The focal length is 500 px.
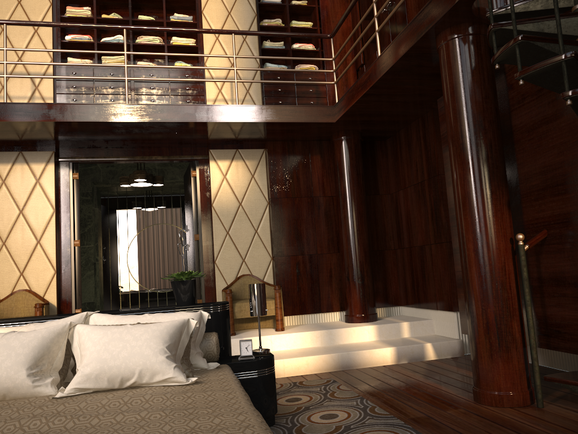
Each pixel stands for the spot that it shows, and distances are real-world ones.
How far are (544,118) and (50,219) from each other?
4.27 meters

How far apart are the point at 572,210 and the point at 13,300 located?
14.6 ft

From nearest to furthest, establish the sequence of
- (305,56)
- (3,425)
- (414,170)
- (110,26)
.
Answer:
(3,425)
(110,26)
(414,170)
(305,56)

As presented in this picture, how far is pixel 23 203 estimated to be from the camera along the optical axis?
15.6 ft

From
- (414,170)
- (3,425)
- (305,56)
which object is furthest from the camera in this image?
(305,56)

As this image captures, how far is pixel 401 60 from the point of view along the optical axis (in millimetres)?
3449

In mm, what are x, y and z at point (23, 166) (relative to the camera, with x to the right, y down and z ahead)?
(-2545, -485, 4807)

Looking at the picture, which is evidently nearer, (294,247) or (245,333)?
(245,333)

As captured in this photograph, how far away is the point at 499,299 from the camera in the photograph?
2790 millimetres

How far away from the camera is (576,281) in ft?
8.60

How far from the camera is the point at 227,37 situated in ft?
17.8

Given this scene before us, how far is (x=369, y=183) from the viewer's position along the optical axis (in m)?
5.48

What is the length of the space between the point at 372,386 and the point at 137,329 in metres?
1.90

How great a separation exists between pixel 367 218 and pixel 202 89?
7.30 feet

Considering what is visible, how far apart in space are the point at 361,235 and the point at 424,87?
1603mm

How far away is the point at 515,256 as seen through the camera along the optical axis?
2865mm

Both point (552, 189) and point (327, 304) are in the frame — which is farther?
point (327, 304)

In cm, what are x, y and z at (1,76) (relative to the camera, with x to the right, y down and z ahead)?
(-241, -118, 420)

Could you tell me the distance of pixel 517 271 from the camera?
286 cm

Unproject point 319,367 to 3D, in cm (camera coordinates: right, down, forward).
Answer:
(24, 120, 399)

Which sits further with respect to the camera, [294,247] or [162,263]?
[162,263]

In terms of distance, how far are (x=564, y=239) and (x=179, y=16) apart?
179 inches

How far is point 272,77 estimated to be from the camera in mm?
5551
